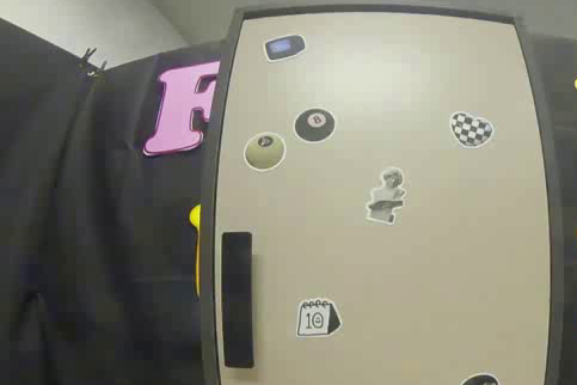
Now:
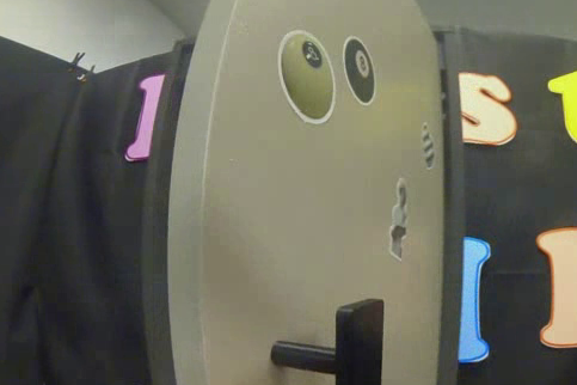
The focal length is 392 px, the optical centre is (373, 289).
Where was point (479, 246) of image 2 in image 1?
hidden
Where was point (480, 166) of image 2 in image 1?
hidden
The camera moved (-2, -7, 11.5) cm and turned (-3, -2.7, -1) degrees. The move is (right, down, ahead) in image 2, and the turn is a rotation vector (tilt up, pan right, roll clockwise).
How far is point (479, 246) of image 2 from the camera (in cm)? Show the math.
Same point in image 1: hidden, so can't triangulate
Depth by eye ≈ 50.0 cm
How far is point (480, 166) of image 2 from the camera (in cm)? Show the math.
Same point in image 1: hidden, so can't triangulate
Depth by eye ≈ 49.2 cm
